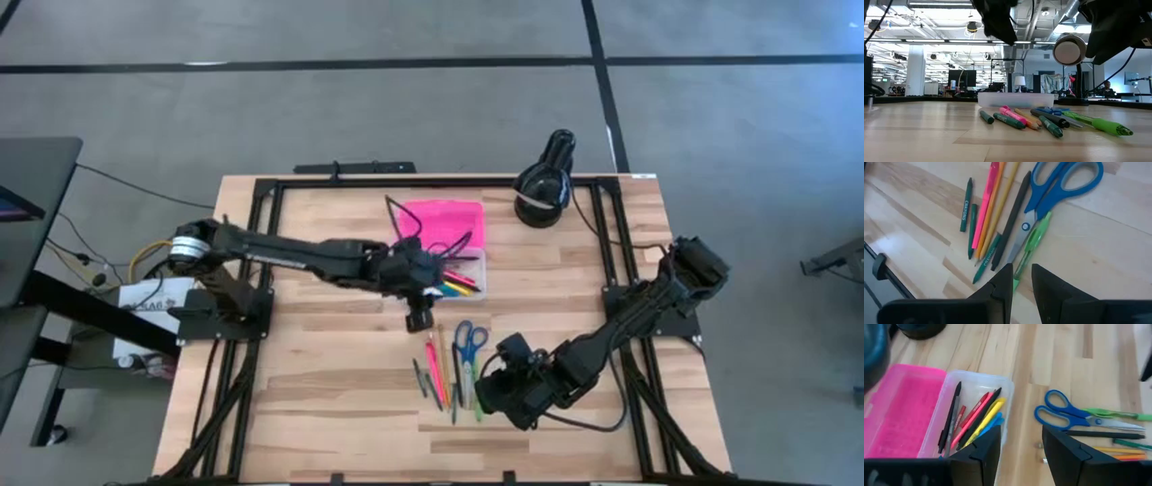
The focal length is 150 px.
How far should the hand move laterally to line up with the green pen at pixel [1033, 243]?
21 millimeters to the right
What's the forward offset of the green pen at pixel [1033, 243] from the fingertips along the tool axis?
80 millimeters
